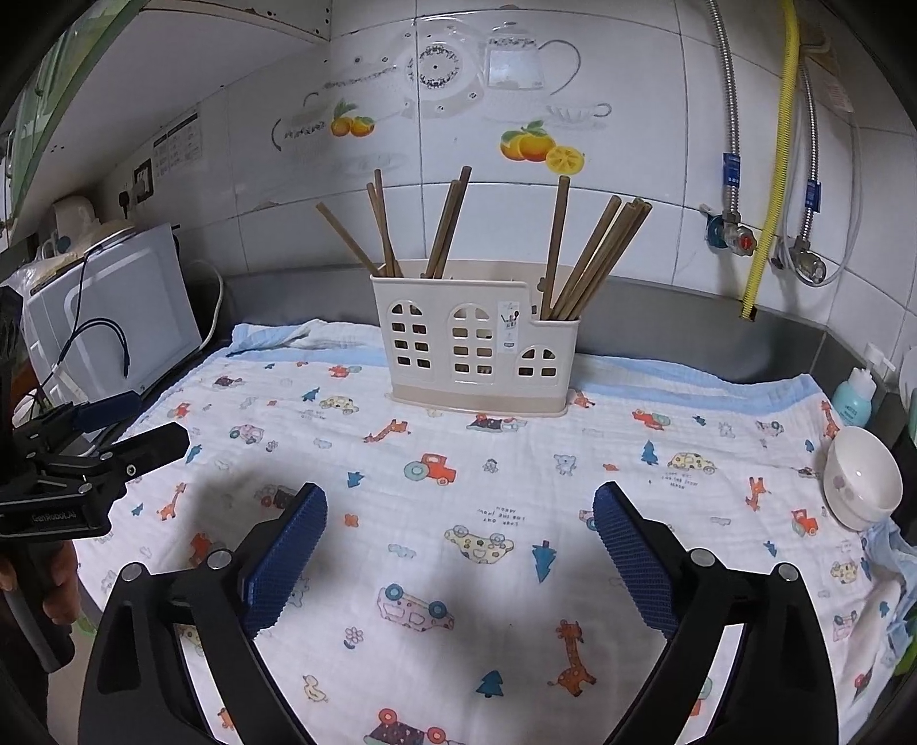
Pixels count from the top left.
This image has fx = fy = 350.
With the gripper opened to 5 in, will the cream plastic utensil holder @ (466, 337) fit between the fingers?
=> No.
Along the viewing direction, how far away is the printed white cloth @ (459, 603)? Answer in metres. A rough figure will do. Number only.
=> 0.20
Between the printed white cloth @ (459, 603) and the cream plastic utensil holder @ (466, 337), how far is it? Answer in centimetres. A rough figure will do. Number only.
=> 22
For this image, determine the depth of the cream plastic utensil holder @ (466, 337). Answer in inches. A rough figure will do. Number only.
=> 13
